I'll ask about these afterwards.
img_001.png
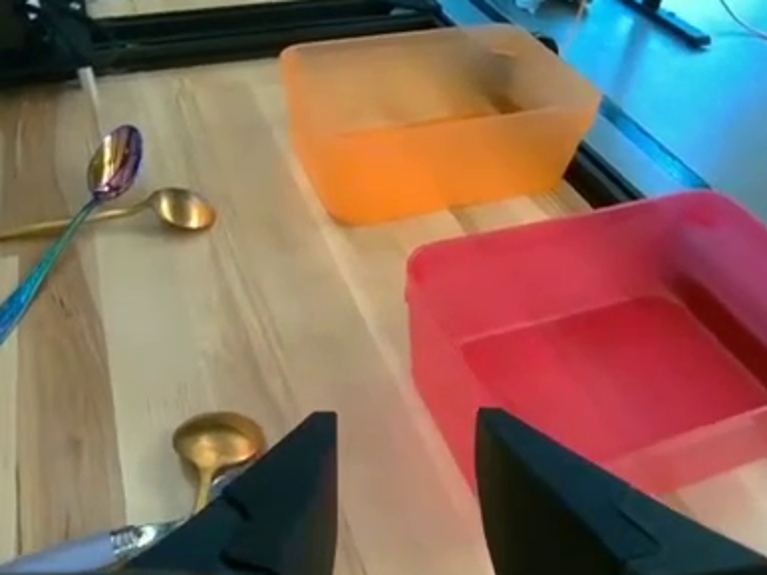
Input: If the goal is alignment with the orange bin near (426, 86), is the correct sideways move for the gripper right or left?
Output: Right.
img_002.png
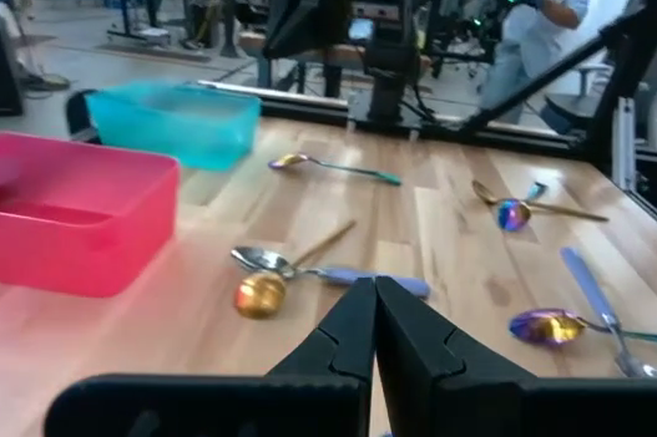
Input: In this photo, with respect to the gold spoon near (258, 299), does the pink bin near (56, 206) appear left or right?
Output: Left.
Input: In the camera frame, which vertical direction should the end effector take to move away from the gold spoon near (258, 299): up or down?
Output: Up.
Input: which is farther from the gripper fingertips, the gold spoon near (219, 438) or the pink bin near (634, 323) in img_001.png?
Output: The pink bin.
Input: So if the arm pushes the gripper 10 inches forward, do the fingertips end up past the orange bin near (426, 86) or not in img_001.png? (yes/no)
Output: No.
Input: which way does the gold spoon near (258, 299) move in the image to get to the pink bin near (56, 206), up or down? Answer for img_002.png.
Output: Up.
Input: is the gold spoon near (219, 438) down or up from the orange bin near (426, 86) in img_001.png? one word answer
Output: Down.
